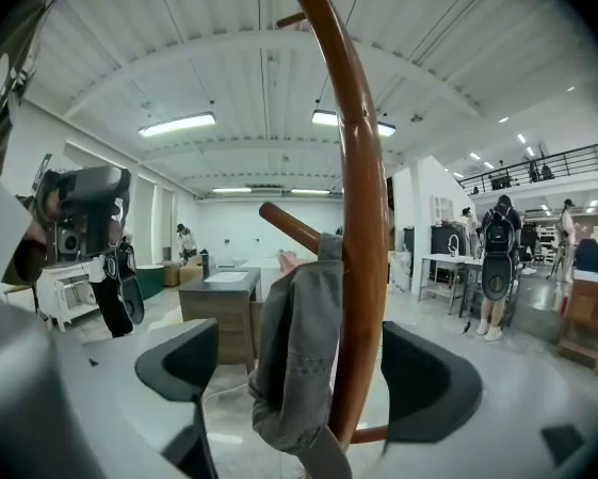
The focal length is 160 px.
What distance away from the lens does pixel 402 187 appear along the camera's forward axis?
3540mm

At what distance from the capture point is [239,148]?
267.9 cm

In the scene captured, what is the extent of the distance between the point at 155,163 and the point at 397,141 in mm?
5273

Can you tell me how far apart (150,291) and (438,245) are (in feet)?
17.96

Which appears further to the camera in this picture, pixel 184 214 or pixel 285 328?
pixel 184 214

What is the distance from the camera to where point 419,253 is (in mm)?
2692

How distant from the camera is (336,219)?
4.78 m

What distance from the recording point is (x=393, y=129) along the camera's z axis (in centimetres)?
185.1

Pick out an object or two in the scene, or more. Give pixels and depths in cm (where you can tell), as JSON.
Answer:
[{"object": "brown wooden coat stand", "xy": [361, 219], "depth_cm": 10.1}, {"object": "grey cap", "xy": [300, 356]}]

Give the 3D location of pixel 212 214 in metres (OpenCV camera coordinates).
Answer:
(-2.659, -0.769, 4.566)

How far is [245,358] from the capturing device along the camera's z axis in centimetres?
93.8

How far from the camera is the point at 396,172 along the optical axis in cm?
345.9

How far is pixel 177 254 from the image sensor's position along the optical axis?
4059 millimetres

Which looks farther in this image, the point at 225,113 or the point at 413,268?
the point at 413,268

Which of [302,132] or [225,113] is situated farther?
[302,132]

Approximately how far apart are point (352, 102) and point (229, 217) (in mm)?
5019

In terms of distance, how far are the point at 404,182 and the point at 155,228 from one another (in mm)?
6475

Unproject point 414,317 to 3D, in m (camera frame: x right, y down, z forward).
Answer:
(1.652, 1.100, 1.885)
